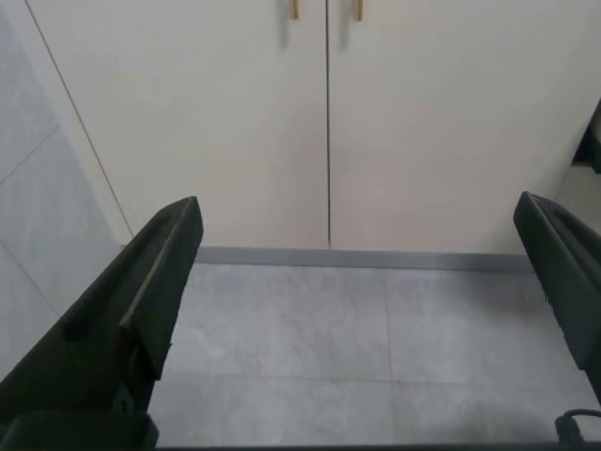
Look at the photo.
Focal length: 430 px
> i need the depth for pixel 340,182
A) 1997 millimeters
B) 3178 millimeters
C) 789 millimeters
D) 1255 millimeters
C
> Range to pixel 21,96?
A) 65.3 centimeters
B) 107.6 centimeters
A
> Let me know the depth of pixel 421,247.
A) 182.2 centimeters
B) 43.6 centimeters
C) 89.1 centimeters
C
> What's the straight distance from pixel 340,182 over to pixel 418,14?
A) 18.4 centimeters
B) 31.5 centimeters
B
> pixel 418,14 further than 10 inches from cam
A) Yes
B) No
A
